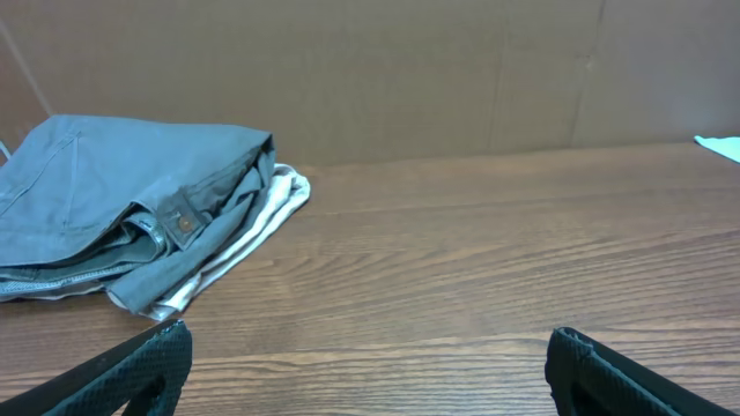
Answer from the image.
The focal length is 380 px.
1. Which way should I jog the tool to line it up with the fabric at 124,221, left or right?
left
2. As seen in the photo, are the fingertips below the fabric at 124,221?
yes
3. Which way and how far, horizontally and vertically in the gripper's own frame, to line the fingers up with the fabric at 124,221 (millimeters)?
left: 207; down: 75
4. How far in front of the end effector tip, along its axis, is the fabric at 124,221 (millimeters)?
205
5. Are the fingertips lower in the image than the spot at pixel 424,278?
yes
